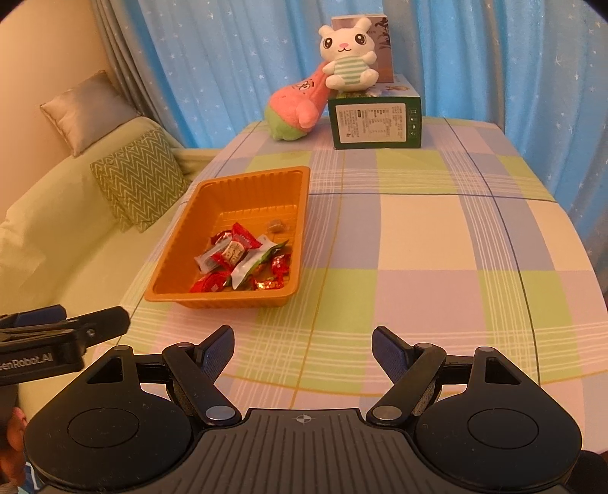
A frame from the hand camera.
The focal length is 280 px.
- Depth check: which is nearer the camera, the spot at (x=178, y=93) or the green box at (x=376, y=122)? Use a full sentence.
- In the comparison between the spot at (x=178, y=93) and the green box at (x=376, y=122), the closer to the camera is the green box at (x=376, y=122).
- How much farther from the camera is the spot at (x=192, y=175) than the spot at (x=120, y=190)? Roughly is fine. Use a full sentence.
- The extra depth of the spot at (x=192, y=175) over the spot at (x=120, y=190) is 28 cm.
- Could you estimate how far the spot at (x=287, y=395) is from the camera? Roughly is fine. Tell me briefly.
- The scene depth at the spot at (x=287, y=395) is 29 cm.
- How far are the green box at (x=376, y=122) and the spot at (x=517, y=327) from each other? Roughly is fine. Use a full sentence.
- The spot at (x=517, y=327) lies at a distance from the green box at (x=376, y=122) of about 49 cm.
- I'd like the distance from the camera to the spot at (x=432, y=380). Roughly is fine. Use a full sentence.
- The camera sees the spot at (x=432, y=380) at a depth of 7 cm.
